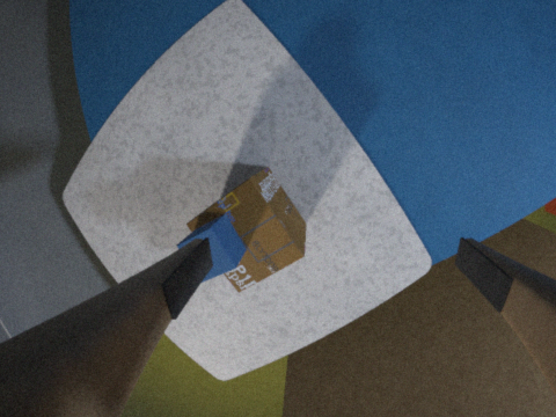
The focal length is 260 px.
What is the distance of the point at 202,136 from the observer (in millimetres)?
290

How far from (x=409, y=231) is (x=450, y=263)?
667 millimetres

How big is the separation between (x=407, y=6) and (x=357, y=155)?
0.687ft

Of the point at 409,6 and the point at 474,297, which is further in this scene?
the point at 474,297

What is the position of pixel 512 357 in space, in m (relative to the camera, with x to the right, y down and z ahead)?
(0.500, 0.337, 0.322)

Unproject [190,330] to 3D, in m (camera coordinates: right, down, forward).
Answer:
(-0.147, 0.196, 0.372)

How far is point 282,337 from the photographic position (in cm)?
35.1

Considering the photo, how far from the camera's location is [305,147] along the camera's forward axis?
27.9 cm

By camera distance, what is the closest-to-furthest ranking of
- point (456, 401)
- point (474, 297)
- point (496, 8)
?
point (496, 8) < point (456, 401) < point (474, 297)

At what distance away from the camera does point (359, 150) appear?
0.890 feet

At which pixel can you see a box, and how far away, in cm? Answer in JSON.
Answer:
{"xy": [260, 227], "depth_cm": 21.1}

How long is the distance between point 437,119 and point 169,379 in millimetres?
2222

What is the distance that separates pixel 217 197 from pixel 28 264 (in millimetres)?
472

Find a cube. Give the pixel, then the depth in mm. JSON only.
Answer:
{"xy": [220, 244], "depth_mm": 180}

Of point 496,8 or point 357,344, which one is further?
point 357,344

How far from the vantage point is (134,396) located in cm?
179.4

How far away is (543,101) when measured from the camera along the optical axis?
8.21 inches

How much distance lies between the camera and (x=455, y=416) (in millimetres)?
297

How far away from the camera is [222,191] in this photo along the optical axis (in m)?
0.304
